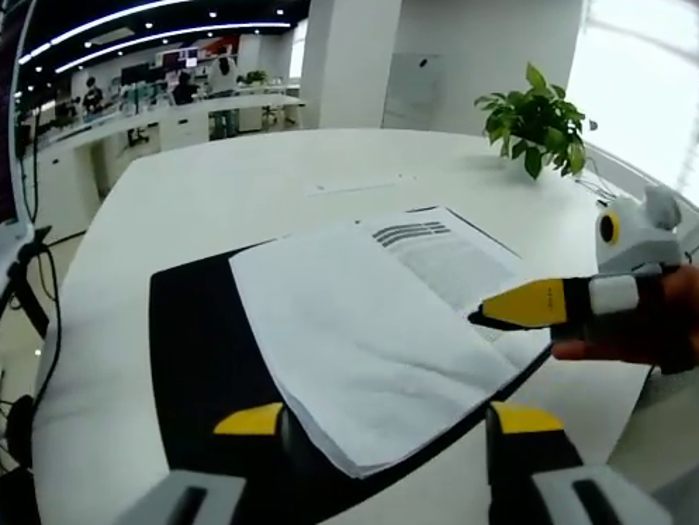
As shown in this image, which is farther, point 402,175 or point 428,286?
point 402,175

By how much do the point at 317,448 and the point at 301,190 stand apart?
1.493ft

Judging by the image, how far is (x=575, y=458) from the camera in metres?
0.051

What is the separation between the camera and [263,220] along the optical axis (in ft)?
1.454

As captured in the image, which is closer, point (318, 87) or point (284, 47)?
point (318, 87)

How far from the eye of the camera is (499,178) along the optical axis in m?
0.763

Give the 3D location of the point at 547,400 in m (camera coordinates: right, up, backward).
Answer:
(0.179, -0.127, -0.206)

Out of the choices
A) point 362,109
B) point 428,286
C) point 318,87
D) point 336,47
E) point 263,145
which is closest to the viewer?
point 428,286

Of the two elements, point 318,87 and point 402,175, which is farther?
point 318,87

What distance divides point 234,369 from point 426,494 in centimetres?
18.2

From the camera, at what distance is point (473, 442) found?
0.182 meters

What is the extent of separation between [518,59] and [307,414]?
301.6 centimetres

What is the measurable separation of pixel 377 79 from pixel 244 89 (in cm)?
245.8

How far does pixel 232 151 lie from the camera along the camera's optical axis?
2.547ft

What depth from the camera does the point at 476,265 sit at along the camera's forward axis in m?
0.362

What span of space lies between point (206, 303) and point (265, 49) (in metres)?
7.790

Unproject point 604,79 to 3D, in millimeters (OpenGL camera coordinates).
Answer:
(1924, 1507, -1331)

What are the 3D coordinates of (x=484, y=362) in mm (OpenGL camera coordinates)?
(120, -90, -236)

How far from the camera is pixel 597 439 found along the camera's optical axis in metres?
0.161

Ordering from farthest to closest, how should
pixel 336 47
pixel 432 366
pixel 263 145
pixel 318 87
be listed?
pixel 318 87 > pixel 336 47 > pixel 263 145 > pixel 432 366

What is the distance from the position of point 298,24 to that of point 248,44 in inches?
51.00

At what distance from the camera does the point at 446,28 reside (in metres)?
2.405

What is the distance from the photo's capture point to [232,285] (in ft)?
1.041
